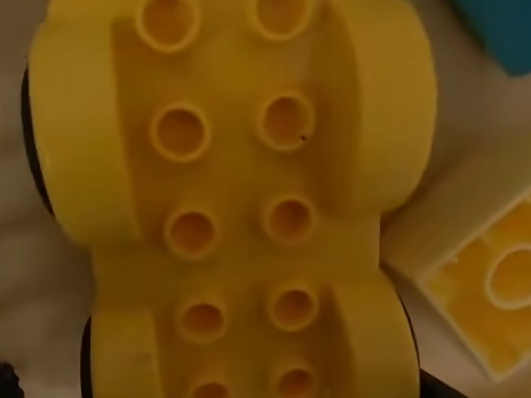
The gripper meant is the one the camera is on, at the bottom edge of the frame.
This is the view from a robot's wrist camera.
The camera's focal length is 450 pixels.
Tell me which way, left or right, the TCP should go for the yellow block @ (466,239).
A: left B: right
B
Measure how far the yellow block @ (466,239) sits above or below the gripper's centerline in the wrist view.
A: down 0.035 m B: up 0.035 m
B
